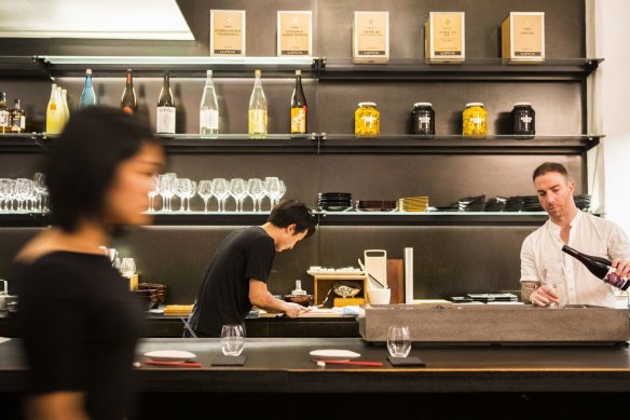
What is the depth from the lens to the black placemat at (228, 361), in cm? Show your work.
Edge pixels: (212, 360), (246, 360)
Physical size parallel to the image plane ≈ 10.6 cm
Apparent size = 246 - 212 = 34 px
Focal length ≈ 670 px
Distance = focal length × physical size / apparent size = 670 × 10.6 / 34 = 208.9 cm
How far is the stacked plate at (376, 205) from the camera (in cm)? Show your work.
Edge pixels: (355, 205), (396, 205)
Physical size parallel to the image plane ≈ 25.1 cm
Apparent size = 396 - 355 = 41 px
Distance = focal length × physical size / apparent size = 670 × 25.1 / 41 = 410.2 cm
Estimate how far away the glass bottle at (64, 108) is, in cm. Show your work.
Edge pixels: (61, 87), (62, 129)
Physical size parallel to the image plane ≈ 26.8 cm
Apparent size = √((62 - 61)² + (129 - 87)²) = 42 px
Distance = focal length × physical size / apparent size = 670 × 26.8 / 42 = 427.5 cm
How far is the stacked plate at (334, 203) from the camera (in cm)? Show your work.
Edge pixels: (317, 201), (351, 201)
Physical size parallel to the image plane ≈ 20.8 cm
Apparent size = 351 - 317 = 34 px
Distance = focal length × physical size / apparent size = 670 × 20.8 / 34 = 409.9 cm
